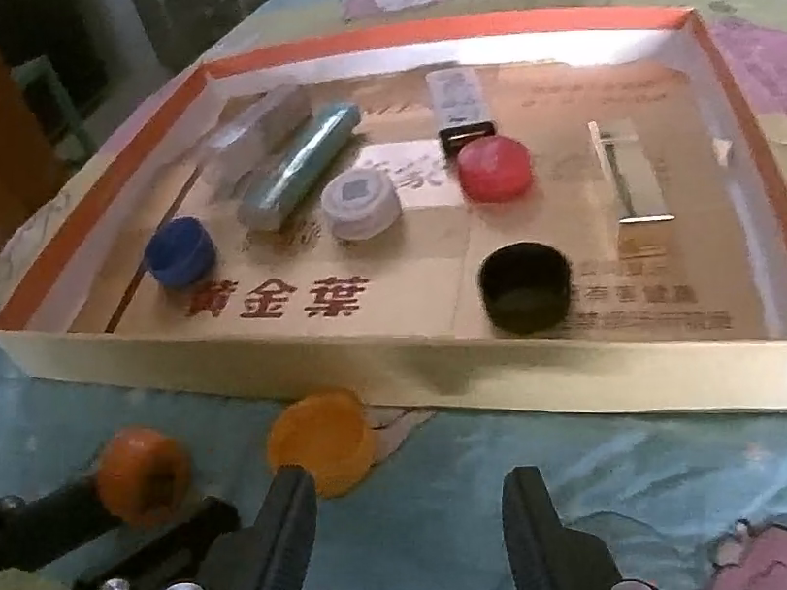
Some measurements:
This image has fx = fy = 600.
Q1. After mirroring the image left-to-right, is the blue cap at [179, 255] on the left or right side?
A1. Right.

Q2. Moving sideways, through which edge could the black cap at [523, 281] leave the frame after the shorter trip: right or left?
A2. Right.

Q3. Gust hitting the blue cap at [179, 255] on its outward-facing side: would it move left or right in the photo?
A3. Right.

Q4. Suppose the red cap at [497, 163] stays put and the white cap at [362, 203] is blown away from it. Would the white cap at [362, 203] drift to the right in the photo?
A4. No.

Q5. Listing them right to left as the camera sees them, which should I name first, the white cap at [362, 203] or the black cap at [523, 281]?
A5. The black cap.

